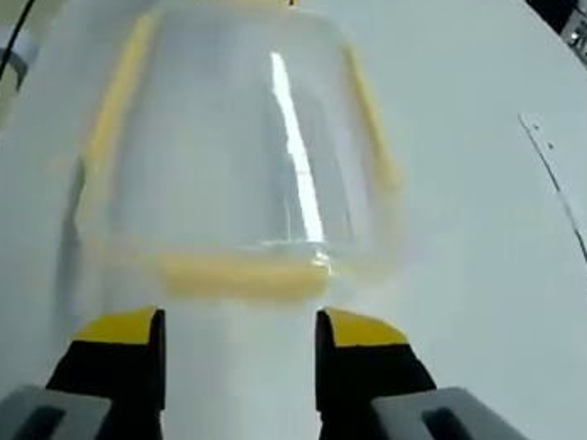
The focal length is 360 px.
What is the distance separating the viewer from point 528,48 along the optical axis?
567mm

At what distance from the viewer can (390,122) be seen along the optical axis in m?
0.31

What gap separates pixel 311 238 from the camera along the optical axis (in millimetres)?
235

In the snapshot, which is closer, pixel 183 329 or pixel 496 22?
pixel 183 329

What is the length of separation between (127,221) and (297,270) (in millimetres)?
110

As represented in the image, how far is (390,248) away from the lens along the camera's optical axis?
0.810 ft

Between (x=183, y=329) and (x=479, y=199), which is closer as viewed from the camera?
(x=183, y=329)

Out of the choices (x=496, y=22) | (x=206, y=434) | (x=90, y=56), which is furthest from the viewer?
(x=496, y=22)

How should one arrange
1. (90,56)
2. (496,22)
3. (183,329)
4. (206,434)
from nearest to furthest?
(206,434) < (183,329) < (90,56) < (496,22)

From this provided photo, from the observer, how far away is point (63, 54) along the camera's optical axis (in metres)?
0.26

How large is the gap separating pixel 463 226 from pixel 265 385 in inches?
7.71

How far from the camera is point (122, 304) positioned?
0.598ft

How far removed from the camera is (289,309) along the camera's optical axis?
0.684 feet

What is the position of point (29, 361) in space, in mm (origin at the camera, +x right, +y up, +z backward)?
(-140, -88, -148)

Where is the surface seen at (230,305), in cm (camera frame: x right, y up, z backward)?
(-3.5, -5.0, -20.0)

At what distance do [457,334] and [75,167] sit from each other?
292 millimetres

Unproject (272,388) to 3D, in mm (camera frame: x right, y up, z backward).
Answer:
(-8, -95, -184)

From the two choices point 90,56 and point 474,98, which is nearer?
point 90,56

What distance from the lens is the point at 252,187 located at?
24.1cm

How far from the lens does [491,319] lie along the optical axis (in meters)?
0.24

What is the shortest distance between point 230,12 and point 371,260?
11.91 inches

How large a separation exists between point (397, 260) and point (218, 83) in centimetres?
20.3

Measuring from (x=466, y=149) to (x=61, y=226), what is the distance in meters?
0.35
